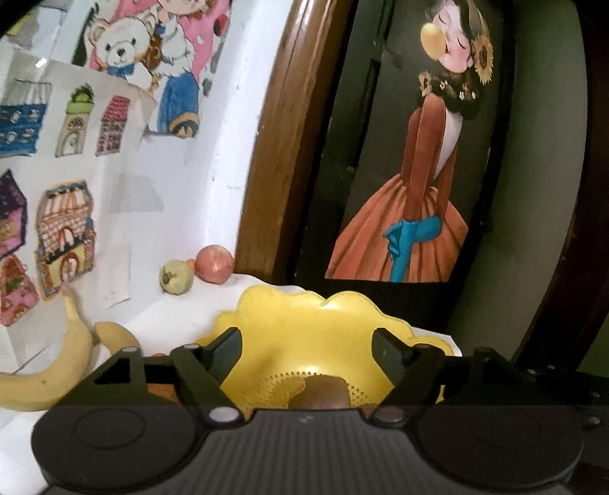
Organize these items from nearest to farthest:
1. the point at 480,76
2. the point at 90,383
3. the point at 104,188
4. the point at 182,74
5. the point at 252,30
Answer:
the point at 90,383, the point at 104,188, the point at 182,74, the point at 252,30, the point at 480,76

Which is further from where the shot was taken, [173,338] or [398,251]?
[398,251]

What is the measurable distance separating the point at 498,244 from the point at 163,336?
142.7cm

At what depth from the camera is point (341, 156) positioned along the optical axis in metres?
0.672

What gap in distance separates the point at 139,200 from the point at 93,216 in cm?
7.8

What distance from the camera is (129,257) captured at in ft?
0.992

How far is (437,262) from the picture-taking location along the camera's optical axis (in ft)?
3.210

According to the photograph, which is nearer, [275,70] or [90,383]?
[90,383]

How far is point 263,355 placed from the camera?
0.257 m

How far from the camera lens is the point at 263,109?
0.427m

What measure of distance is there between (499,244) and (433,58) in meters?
0.936

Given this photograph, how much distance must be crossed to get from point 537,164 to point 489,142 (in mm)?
332

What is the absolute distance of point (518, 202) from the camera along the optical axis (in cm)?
103.0

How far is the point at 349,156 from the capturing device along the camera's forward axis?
2.227ft

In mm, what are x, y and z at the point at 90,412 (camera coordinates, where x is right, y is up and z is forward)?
(-54, -37, 47)

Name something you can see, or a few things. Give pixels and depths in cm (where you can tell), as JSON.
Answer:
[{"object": "pale green fruit", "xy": [176, 276], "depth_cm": 38.2}, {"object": "pink-red peach-like fruit", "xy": [215, 263], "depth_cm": 43.9}, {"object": "white-covered counter", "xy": [198, 312], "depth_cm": 37.5}, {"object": "red-brown apple", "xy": [322, 392]}]

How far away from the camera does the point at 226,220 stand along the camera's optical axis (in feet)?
1.650

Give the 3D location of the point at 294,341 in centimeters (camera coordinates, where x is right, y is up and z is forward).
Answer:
(-1.2, -8.0, 28.2)
